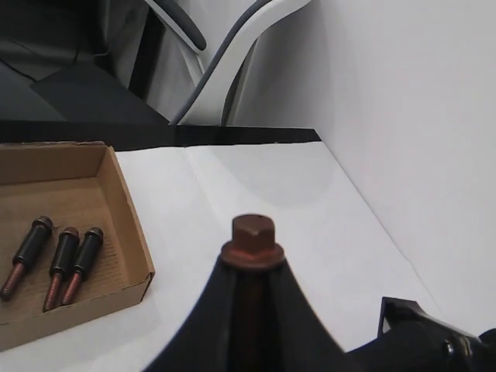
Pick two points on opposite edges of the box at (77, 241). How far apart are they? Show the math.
Actual size ≈ 16.9 cm
Endpoints: (77, 143), (77, 325)
Size in the image = 325 - 143 = 182 px
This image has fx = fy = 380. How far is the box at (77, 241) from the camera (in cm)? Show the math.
Depth = focal length × actual size / size in the image = 380 × 16.9 / 182 = 35.3 cm
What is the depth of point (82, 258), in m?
0.326
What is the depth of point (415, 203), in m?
0.543
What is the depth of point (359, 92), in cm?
59.3
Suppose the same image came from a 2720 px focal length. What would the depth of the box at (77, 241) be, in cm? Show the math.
Depth = focal length × actual size / size in the image = 2720 × 16.9 / 182 = 252.6 cm
